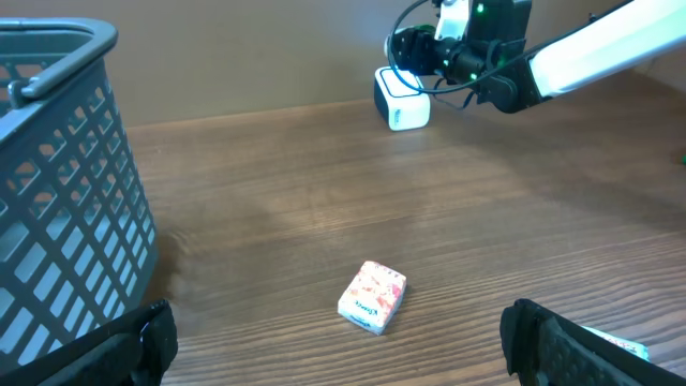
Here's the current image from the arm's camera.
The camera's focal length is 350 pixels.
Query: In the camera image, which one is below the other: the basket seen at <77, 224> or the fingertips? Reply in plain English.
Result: The fingertips appear below the basket seen at <77, 224> in the camera image.
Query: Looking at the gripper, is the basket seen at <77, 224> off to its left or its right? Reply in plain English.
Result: Left, that's it.
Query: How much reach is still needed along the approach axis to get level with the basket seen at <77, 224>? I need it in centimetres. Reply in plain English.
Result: About 16.6 centimetres.
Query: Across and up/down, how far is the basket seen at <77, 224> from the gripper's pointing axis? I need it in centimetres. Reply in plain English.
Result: Move 21.4 centimetres left and 7.2 centimetres down.
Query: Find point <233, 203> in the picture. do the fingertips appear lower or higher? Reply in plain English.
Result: The fingertips are lower in the picture.
